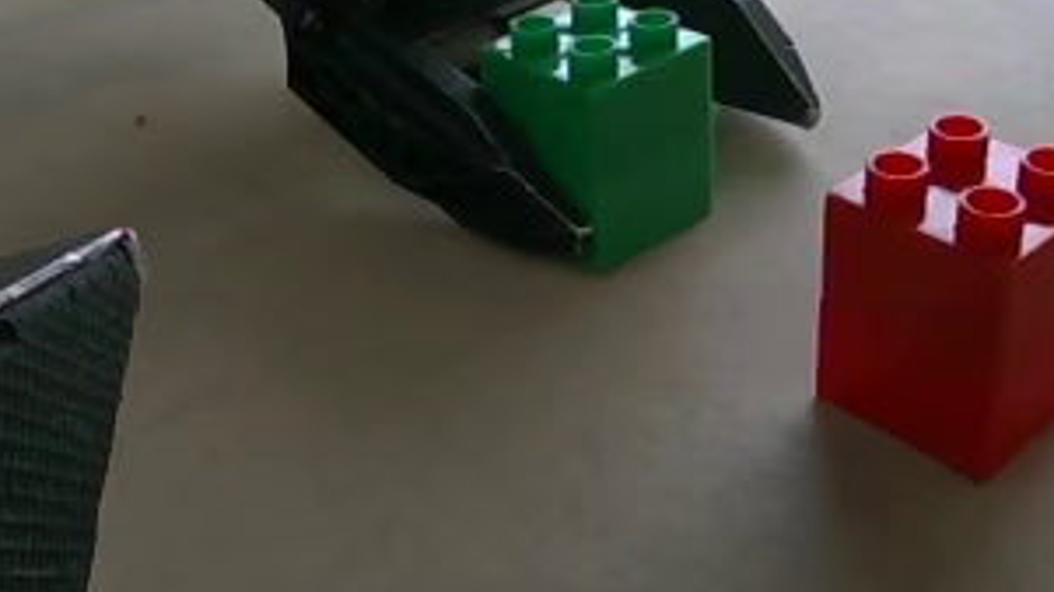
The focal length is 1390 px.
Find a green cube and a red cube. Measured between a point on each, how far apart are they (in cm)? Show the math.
Green cube: pixel (607, 82), depth ≈ 24.1 cm
Red cube: pixel (964, 236), depth ≈ 18.1 cm
Gap across the image ≈ 4.7 cm
Depth gap = 24.1 - 18.1 = 6.0 cm
Straight-line distance = √(gap across the image² + depth gap²) = √(4.7² + 6.0²) = 7.6 cm
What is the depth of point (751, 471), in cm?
20.6
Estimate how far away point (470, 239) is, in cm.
26.8
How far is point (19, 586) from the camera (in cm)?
7.7
